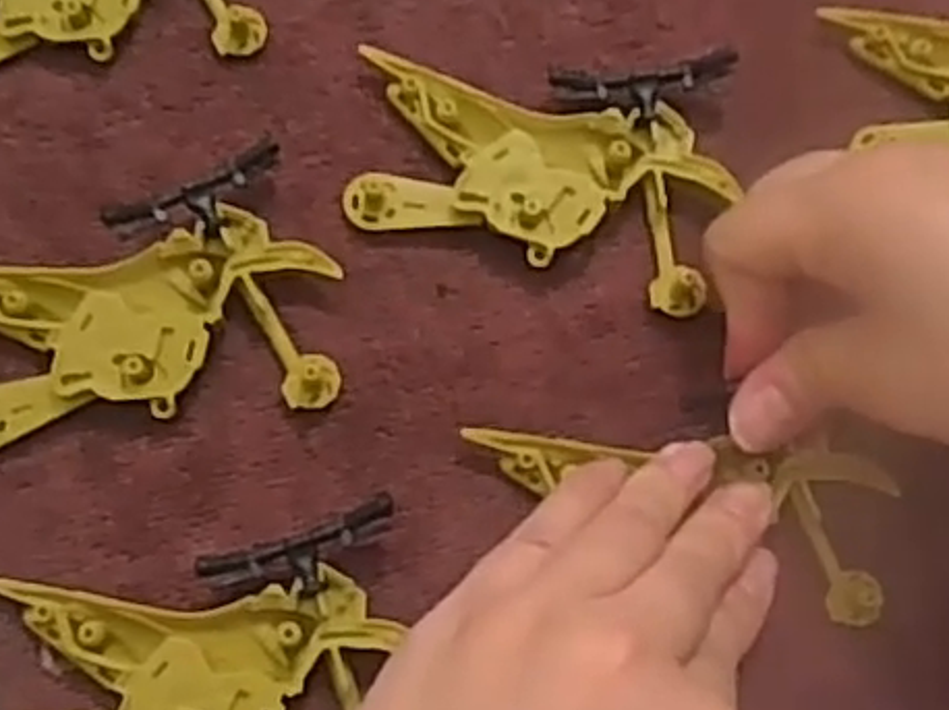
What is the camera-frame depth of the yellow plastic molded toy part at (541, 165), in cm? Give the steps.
Opposite edges: (385, 97), (739, 198)
Actual size across the line of sight ≈ 9.9 cm
Apparent size = √((739 - 385)² + (198 - 97)²) = 368 px
Focal length ≈ 1250 px
Distance = focal length · actual size / apparent size = 1250 · 9.9 / 368 = 33.6 cm
